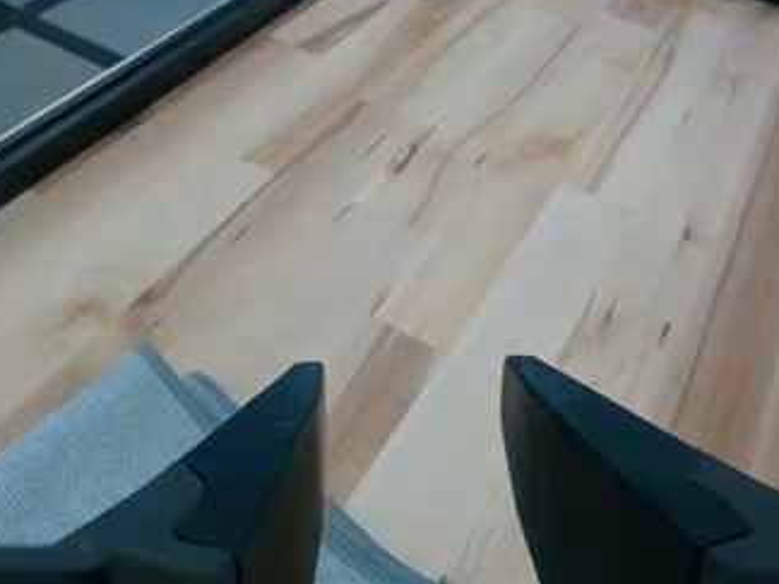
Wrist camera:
How far forward of the tool tip is the grey cloth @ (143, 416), along the tool axis?

I'd say 15.3 cm.

State the lateral offset of the grey cloth with respect to the gripper tips.

8.3 cm left.

I want to point straight at the grey cloth. In my camera view, up or down?

Head down to aim at the grey cloth.

